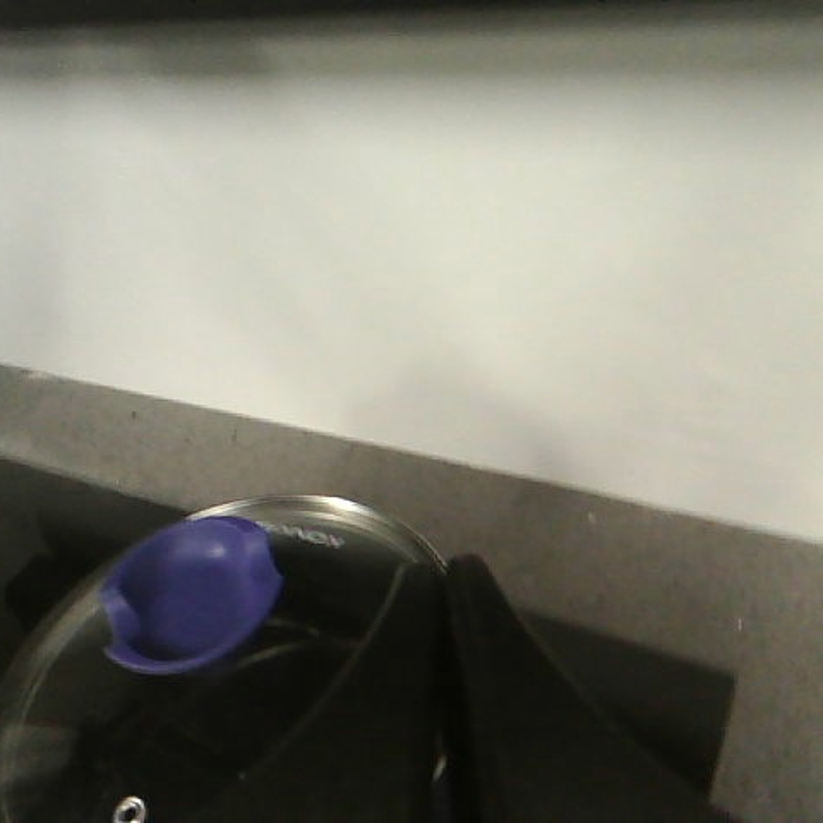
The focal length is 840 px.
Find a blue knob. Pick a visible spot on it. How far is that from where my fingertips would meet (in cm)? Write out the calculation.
Where the fingertips would meet: pixel (454, 621), depth ≈ 11.7 cm
Blue knob: pixel (189, 592), depth ≈ 28.2 cm
Forward = object depth - fingertip depth = 28.2 - 11.7 = 16.5 cm
Right of the fingertips ≈ -8.7 cm
Down from the fingertips ≈ 3.5 cm
Straight-line distance = √(forward² + right² + down²) = √(16.5² + (-8.7)² + 3.5²) = 19.0 cm
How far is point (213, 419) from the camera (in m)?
0.67
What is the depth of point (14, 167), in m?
0.56
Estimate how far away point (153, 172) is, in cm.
51.6
